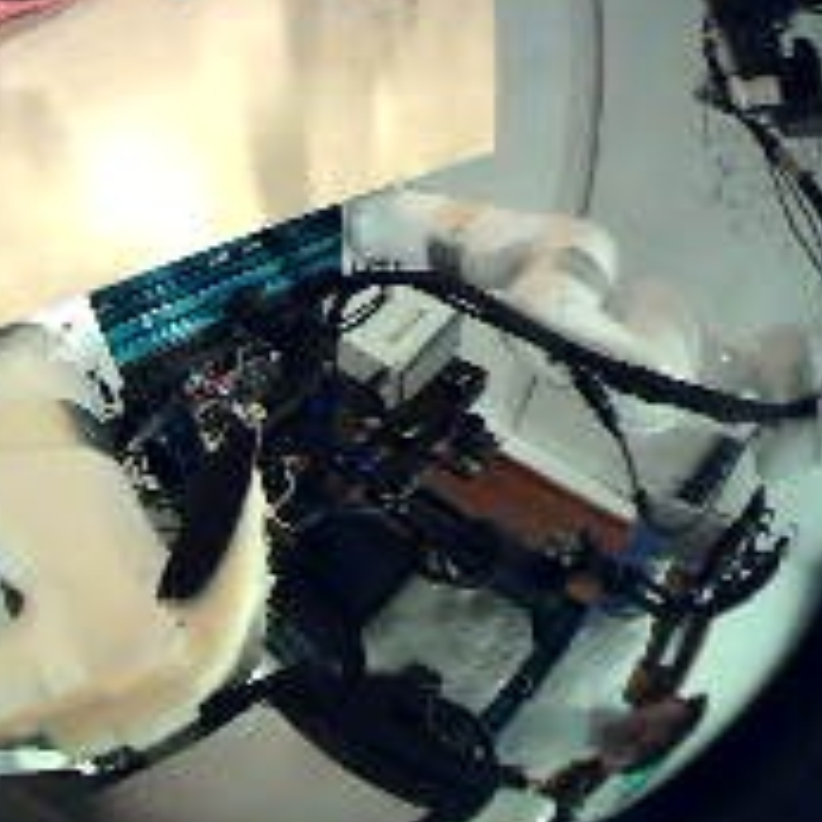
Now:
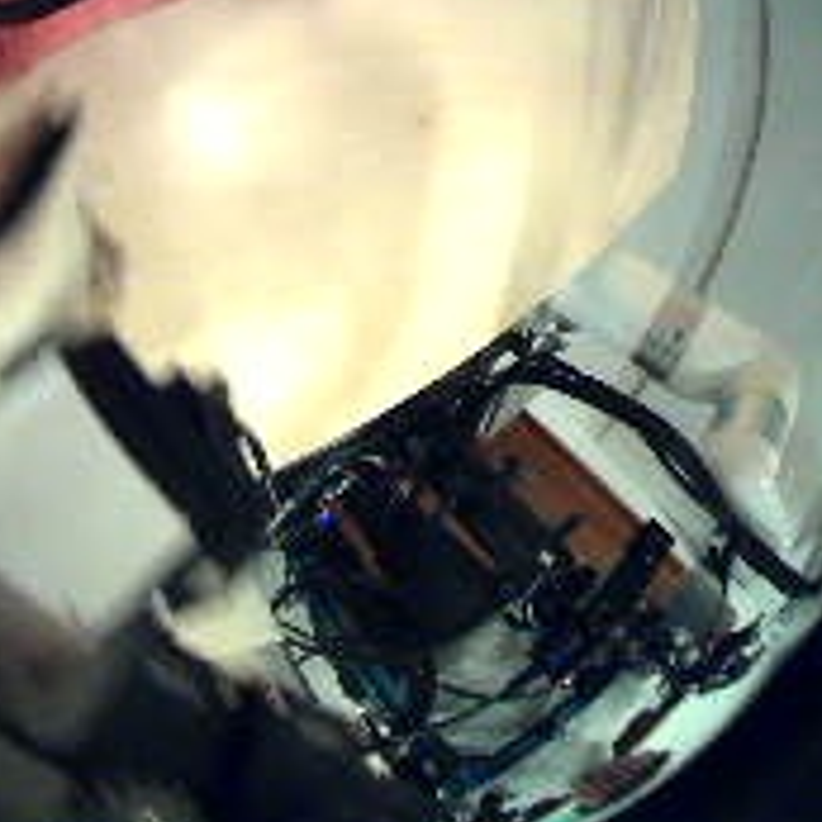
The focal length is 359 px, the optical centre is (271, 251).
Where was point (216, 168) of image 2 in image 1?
[61, 70]
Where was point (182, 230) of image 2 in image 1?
[46, 92]
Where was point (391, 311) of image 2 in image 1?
[157, 161]
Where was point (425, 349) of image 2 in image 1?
[195, 203]
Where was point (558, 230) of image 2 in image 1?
[301, 146]
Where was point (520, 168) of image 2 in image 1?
[235, 92]
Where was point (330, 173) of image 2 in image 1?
[107, 77]
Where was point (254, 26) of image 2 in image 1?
[77, 23]
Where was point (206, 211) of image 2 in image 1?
[56, 86]
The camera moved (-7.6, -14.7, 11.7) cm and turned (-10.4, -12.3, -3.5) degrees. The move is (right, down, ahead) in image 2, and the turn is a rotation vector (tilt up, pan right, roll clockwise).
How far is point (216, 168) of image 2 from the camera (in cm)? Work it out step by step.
Same point in image 1: (61, 70)
Lens distortion: too large to triangulate
Depth ≈ 8.7 cm
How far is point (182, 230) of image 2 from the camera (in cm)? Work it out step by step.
Same point in image 1: (46, 92)
Lens distortion: too large to triangulate
Depth ≈ 9.1 cm
